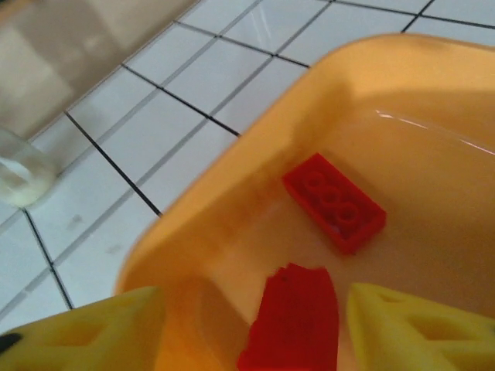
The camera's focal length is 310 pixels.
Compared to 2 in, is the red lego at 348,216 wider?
no

